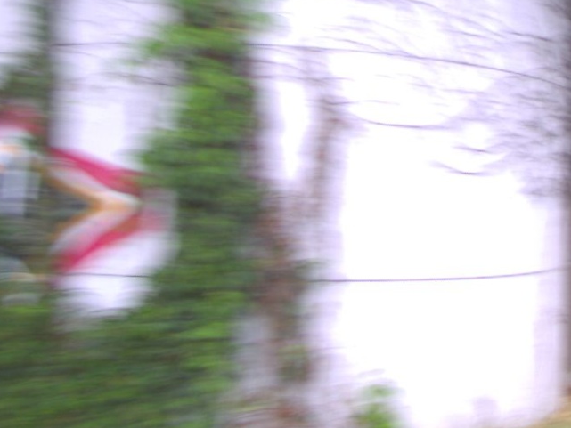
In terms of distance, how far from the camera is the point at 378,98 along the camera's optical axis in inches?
239

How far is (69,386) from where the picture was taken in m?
6.16

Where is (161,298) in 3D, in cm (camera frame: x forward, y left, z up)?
(595, 78, -53)

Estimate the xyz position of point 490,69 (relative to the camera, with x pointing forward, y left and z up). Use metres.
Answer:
(6.42, -1.51, 1.03)

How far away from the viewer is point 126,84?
244 inches

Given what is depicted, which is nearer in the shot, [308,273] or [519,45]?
[308,273]

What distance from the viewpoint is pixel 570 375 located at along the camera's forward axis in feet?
28.0

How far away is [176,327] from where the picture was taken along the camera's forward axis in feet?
19.0

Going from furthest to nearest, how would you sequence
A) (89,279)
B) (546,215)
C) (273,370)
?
(546,215)
(89,279)
(273,370)

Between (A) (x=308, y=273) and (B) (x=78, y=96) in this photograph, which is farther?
(B) (x=78, y=96)

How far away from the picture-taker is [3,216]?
21.9 feet

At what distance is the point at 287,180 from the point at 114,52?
1.43 m

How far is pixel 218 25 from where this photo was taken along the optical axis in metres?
5.87

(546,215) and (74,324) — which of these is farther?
(546,215)

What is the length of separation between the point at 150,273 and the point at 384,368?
1.70 meters

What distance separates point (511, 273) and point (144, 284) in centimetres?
273

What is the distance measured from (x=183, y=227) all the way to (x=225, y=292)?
50 cm

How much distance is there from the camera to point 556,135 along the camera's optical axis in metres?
7.08

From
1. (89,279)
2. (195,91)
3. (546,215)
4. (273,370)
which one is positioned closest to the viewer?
(195,91)

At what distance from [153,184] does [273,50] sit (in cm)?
117

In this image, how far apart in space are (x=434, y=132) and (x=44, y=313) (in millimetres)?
2876

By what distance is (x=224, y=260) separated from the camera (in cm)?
556

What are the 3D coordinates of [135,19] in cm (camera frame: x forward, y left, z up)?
(618, 97, 125)
